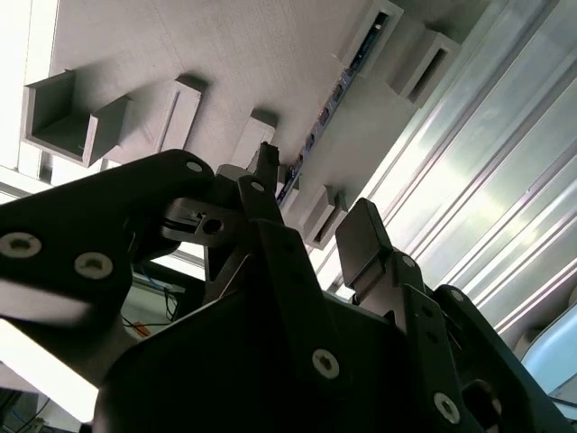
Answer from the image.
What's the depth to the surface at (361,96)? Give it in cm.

21.2

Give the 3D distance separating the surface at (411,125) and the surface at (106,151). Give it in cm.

19.2

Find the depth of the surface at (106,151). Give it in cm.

21.8

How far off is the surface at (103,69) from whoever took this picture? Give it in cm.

20.9

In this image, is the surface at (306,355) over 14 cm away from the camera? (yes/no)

no

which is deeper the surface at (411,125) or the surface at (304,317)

surface at (411,125)

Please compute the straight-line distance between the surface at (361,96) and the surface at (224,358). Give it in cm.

18.5

